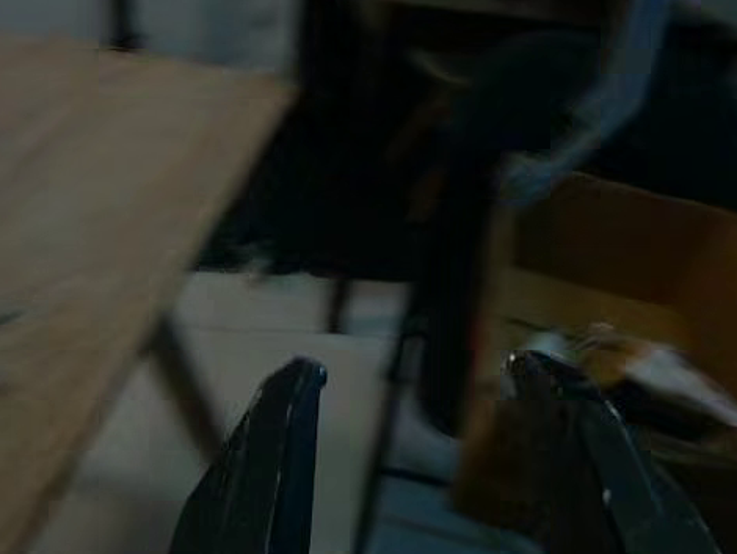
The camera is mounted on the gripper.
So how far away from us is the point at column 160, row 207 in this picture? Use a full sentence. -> From where the picture was taken, the point at column 160, row 207 is about 399 mm away.
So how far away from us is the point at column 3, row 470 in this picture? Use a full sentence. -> From where the picture was taken, the point at column 3, row 470 is about 252 mm away.
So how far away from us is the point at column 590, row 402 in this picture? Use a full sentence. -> From where the picture was taken, the point at column 590, row 402 is about 88 mm away.
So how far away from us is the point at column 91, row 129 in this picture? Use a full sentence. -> From where the picture was taken, the point at column 91, row 129 is about 458 mm away.
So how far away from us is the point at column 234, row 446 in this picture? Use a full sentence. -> From where the picture was taken, the point at column 234, row 446 is about 84 mm away.
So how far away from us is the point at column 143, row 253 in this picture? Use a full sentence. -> From where the picture was taken, the point at column 143, row 253 is about 362 mm away.
